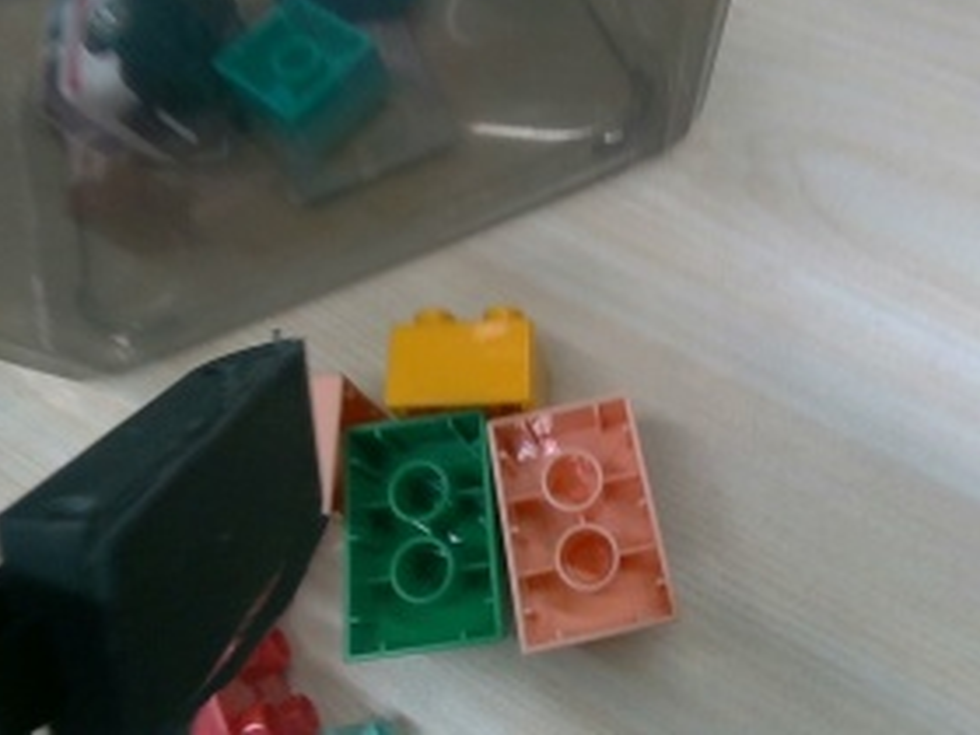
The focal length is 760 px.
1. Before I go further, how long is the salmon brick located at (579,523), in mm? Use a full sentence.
End to end, the salmon brick located at (579,523) spans about 47mm.
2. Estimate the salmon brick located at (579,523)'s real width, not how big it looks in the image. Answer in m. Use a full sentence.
The estimated width of the salmon brick located at (579,523) is 0.031m.
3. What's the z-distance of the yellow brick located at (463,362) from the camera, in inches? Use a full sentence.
The camera sees the yellow brick located at (463,362) at a depth of 6.5in.
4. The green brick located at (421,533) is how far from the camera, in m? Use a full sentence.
From the lens, the green brick located at (421,533) is about 0.163m away.
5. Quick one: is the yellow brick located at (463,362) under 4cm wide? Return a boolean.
True
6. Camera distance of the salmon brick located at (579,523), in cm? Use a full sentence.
The camera is separated from the salmon brick located at (579,523) by 16.1cm.
